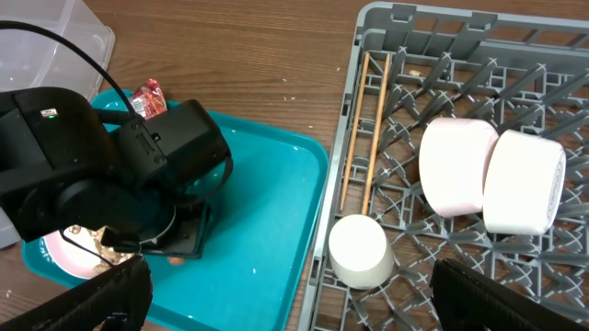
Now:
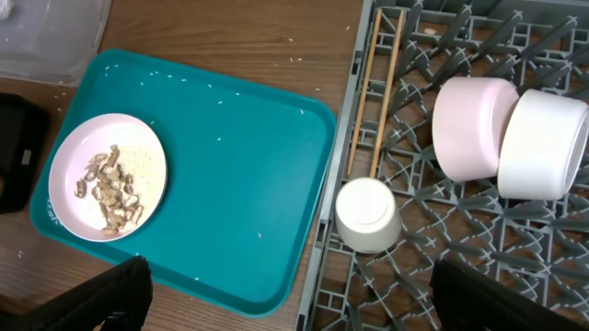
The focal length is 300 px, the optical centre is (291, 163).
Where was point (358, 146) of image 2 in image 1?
[350, 182]
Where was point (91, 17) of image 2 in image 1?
[94, 58]
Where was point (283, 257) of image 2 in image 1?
[278, 293]
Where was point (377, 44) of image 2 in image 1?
[366, 85]
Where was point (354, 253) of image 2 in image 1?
[348, 289]
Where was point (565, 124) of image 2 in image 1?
[543, 161]
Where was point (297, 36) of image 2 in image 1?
[291, 76]
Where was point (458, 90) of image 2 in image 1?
[443, 129]
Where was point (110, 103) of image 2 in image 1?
hidden
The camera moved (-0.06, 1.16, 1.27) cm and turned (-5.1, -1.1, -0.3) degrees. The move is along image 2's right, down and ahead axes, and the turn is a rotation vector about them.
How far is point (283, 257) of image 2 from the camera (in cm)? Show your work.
In image 1: (278, 293)
Lens distortion: small
Without the rotation = (278, 293) rotated by (5.1, 1.1, 0.3) degrees = (284, 262)
Shift in y = 262 − 257 = 5 px, too small to triangulate
Depth ≈ 39.9 cm
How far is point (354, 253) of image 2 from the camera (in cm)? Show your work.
In image 1: (348, 289)
Lens distortion: small
Without the rotation = (348, 289) rotated by (5.1, 1.1, 0.3) degrees = (351, 259)
Shift in y = 259 − 253 = 6 px, too small to triangulate
Depth ≈ 37.7 cm
